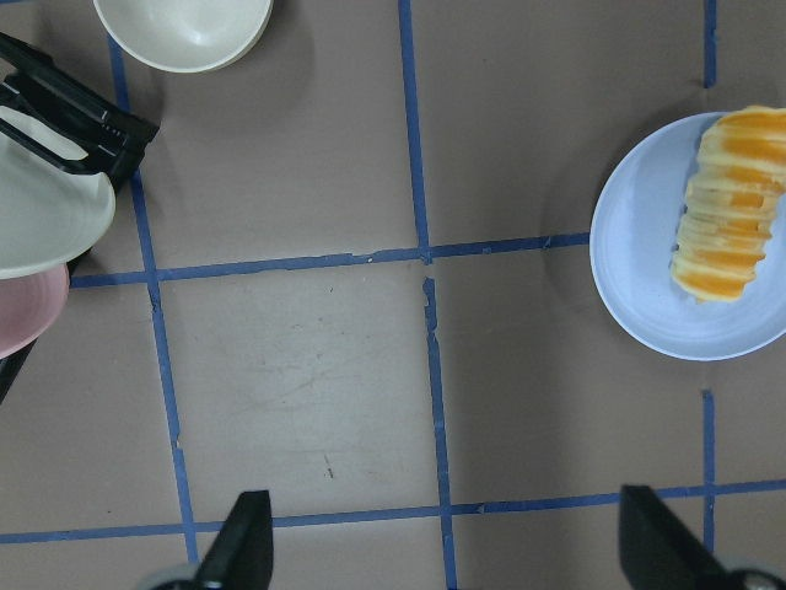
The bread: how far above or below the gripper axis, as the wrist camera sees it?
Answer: Offset is 11.0 centimetres up.
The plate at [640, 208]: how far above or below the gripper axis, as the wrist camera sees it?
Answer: Offset is 9.5 centimetres up.
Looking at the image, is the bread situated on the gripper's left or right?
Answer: Right!
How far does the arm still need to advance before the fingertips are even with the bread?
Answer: 27.8 centimetres in the pointing direction.
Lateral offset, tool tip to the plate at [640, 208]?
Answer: Maybe 18.9 centimetres to the right.
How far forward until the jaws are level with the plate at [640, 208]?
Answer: 33.0 centimetres in the pointing direction.
